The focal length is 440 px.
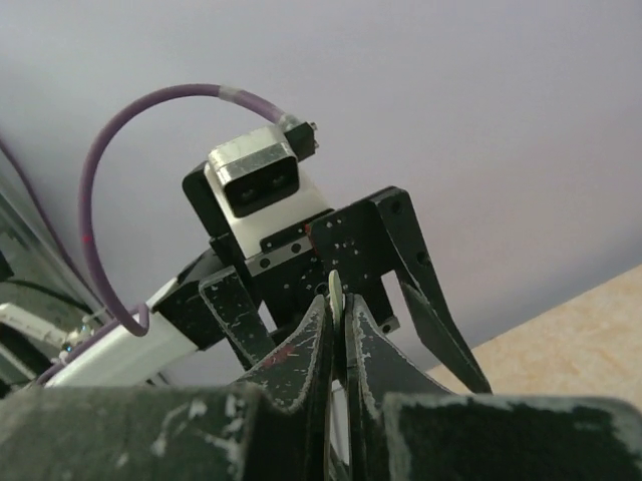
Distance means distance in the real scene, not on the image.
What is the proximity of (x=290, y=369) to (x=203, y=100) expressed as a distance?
60.6 centimetres

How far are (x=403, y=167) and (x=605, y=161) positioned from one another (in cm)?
35.6

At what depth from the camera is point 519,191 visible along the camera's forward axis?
71.3cm

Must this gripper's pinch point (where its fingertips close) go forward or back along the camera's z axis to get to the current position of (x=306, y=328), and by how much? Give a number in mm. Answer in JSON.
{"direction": "back", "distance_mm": 39}

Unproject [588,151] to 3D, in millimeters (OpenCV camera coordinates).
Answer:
(451, -150, 697)

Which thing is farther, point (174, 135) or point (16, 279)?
point (16, 279)

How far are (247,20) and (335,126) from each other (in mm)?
187

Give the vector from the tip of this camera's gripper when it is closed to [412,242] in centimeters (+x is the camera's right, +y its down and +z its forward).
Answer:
(4.5, -2.1, 9.7)

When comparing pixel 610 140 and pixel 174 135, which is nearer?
pixel 174 135

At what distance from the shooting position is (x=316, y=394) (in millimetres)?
70

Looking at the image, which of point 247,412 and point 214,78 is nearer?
point 247,412

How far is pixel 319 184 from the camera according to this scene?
688 millimetres

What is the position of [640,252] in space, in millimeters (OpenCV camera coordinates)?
(602, 22, 767)

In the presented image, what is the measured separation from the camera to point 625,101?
2.207ft

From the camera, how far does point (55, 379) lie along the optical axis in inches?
16.38

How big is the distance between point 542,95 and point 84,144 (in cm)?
69.2

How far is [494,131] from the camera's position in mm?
677

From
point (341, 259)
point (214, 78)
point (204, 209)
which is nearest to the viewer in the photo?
point (341, 259)

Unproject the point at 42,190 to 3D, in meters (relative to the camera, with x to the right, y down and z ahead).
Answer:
(-0.404, -0.072, 0.658)

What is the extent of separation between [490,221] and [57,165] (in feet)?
2.218

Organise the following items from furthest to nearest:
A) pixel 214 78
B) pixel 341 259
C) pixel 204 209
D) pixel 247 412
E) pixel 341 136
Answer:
pixel 341 136 > pixel 214 78 > pixel 204 209 > pixel 341 259 > pixel 247 412

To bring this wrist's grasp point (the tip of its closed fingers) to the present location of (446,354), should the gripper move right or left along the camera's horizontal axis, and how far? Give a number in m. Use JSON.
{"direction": "right", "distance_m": 0.061}

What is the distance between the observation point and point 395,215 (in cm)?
24.5

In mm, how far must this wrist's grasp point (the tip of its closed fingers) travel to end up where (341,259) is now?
109

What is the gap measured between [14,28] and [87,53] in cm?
8.9

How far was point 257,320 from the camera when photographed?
23.6cm

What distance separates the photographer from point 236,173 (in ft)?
0.709
